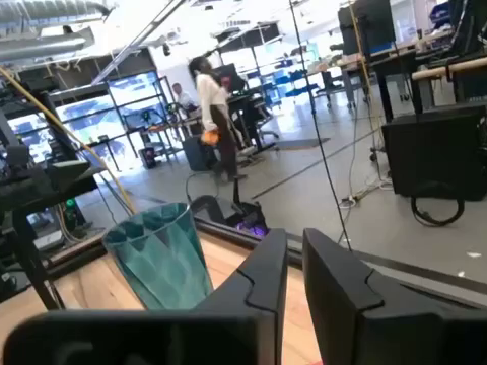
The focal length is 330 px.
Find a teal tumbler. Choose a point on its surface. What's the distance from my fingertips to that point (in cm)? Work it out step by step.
Where the fingertips would meet: pixel (299, 240), depth ≈ 10.9 cm
Teal tumbler: pixel (151, 242), depth ≈ 30.2 cm
Forward = object depth - fingertip depth = 30.2 - 10.9 = 19.3 cm
Right of the fingertips ≈ -11.7 cm
Down from the fingertips ≈ 3.5 cm
Total distance = √(forward² + right² + down²) = √(19.3² + (-11.7)² + 3.5²) = 22.8 cm
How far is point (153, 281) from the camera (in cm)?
31.0
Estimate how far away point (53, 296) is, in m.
0.46
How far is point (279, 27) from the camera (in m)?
5.15
